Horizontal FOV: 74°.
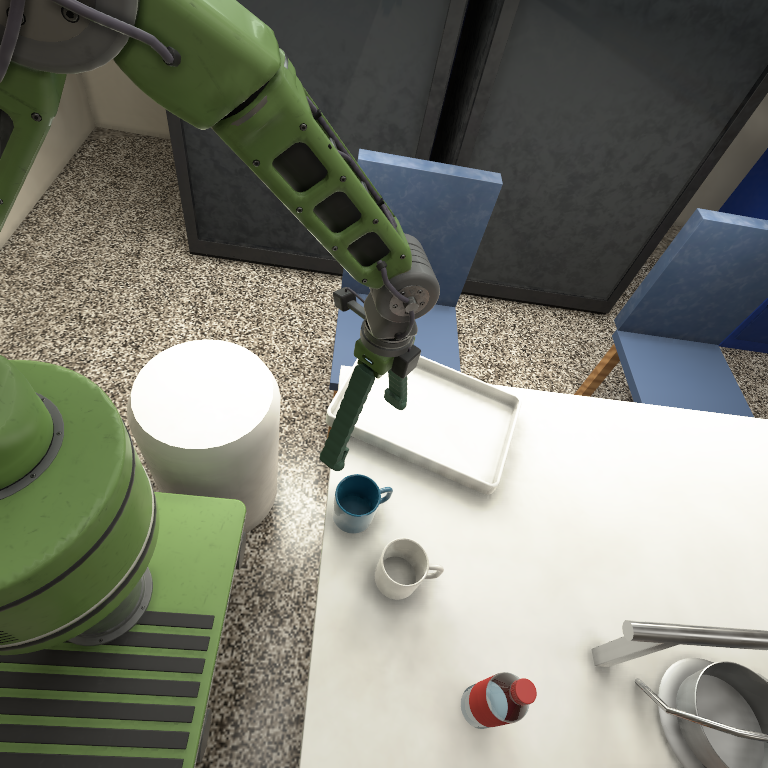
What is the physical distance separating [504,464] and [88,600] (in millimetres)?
825

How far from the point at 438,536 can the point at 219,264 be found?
1944mm

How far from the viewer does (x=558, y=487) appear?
119.1cm

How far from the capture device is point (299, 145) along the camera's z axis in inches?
16.06

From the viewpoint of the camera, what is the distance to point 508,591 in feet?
3.359

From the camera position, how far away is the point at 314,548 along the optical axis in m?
1.751

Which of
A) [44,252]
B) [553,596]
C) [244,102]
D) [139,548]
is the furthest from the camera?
[44,252]

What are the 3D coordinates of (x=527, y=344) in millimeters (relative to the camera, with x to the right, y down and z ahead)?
(715, -197, 2533)

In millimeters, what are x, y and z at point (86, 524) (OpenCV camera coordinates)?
(-357, 168, 610)

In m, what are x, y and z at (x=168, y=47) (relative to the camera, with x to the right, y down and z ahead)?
(-0.136, -0.213, 0.321)

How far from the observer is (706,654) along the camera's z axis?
1.013m

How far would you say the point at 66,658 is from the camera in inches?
40.09

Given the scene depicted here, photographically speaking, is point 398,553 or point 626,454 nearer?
point 398,553

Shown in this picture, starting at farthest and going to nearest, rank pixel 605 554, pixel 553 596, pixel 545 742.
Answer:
pixel 605 554 > pixel 553 596 > pixel 545 742

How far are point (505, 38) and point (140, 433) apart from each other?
67.39 inches

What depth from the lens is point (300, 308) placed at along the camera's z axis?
2424mm

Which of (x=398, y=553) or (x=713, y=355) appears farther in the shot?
(x=713, y=355)

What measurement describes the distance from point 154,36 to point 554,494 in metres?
1.121

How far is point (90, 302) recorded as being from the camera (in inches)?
88.06

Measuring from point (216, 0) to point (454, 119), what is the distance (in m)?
2.098

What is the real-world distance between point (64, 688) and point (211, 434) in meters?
0.580

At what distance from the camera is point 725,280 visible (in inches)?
70.80
